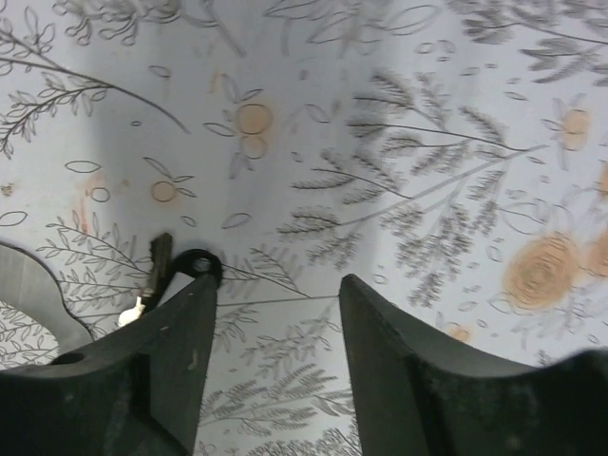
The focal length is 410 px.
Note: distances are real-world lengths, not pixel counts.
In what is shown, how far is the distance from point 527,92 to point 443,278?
0.281 ft

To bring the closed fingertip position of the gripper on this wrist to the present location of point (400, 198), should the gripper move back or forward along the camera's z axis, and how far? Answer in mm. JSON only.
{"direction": "forward", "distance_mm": 25}

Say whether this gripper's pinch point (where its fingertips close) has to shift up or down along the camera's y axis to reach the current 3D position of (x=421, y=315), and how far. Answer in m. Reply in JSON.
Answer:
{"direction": "down", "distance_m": 0.021}

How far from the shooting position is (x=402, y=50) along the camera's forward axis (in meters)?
0.155

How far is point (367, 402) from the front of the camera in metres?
0.101

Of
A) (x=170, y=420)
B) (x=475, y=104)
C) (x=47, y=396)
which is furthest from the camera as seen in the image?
(x=475, y=104)

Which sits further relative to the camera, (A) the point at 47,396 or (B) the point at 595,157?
(B) the point at 595,157

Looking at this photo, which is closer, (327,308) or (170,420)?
(170,420)

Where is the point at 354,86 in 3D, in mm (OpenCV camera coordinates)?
(19, -52, 155)

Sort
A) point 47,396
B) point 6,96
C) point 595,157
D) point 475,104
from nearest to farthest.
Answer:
point 47,396
point 6,96
point 475,104
point 595,157

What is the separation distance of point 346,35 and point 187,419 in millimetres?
134

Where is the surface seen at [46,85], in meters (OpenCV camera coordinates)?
(-0.085, -0.047, 0.129)

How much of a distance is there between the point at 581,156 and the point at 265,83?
145 millimetres

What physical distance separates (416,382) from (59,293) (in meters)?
0.140

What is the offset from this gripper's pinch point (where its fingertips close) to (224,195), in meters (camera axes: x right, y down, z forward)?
(-0.020, -0.032, 0.006)

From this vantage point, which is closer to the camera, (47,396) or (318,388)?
(47,396)

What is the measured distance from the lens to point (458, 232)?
186mm

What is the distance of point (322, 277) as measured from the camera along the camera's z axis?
0.177 metres

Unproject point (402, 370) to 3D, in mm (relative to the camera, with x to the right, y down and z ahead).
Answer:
(17, 25, 72)

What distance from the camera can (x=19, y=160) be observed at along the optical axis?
0.134 metres

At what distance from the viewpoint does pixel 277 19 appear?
141 millimetres

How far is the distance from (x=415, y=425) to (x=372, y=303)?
1.83 inches

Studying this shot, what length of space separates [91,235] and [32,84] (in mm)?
54

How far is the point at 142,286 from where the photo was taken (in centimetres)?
15.8

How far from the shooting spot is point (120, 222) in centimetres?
14.9

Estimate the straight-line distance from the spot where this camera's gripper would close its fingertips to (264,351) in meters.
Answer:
0.048

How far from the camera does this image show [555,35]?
168mm
